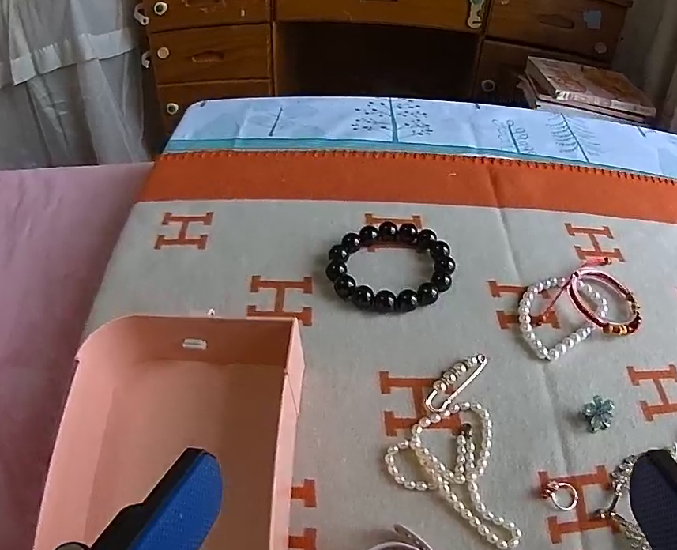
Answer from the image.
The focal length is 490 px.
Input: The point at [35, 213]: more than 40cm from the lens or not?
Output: Yep.
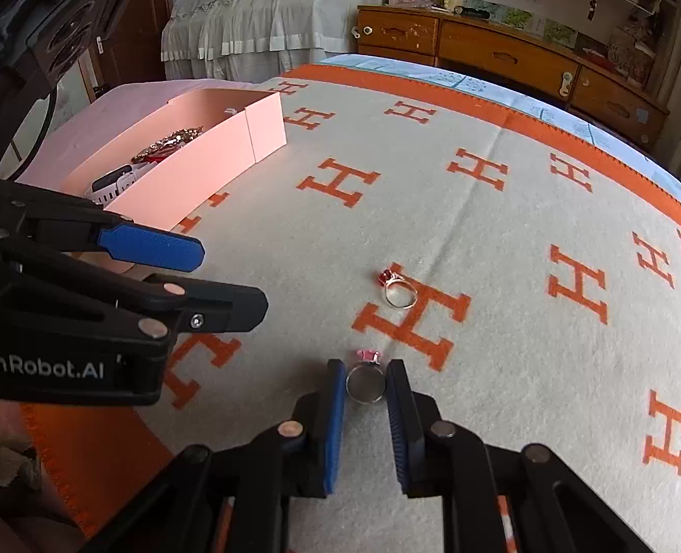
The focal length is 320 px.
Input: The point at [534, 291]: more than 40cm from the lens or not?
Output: Nope.
